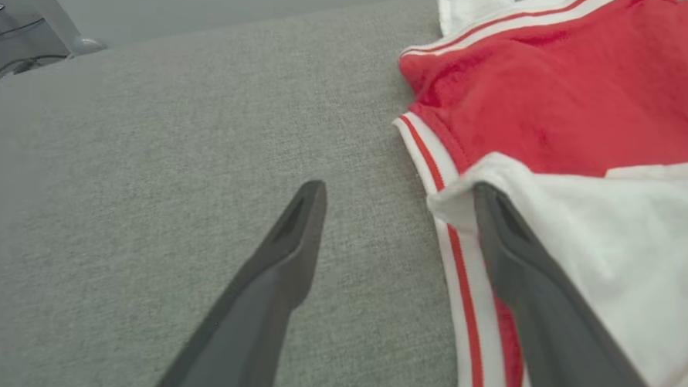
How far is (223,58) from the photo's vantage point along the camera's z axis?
0.25 metres

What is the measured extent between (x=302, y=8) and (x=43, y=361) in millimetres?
469

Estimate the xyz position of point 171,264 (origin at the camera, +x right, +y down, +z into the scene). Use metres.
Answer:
(-0.069, 0.028, 0.161)

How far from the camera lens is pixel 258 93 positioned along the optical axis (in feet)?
0.71

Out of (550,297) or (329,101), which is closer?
(550,297)

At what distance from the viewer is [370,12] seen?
26.5cm

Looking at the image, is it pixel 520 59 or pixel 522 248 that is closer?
pixel 522 248

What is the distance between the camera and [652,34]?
0.588 ft

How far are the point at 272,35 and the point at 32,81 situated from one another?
16.8cm

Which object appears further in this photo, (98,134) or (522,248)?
(98,134)

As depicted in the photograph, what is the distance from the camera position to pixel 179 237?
16.7 cm

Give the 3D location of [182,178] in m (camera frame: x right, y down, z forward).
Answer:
(-0.076, -0.008, 0.186)

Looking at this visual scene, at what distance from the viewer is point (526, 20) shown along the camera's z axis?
7.50 inches

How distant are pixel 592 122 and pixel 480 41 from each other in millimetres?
70

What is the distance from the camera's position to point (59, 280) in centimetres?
16.5

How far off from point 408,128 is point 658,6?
171 millimetres

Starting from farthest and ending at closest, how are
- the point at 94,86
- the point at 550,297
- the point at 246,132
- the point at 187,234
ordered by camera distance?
the point at 94,86
the point at 246,132
the point at 187,234
the point at 550,297

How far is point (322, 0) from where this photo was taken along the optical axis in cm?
48.8

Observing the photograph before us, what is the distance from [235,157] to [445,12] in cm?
15.3

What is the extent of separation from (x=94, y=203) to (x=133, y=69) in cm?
11.5

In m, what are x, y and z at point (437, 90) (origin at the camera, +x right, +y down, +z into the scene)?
(0.046, -0.051, 0.178)

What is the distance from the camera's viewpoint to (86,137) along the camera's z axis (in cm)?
21.6

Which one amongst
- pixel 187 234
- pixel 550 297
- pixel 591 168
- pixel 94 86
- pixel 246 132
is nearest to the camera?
pixel 550 297
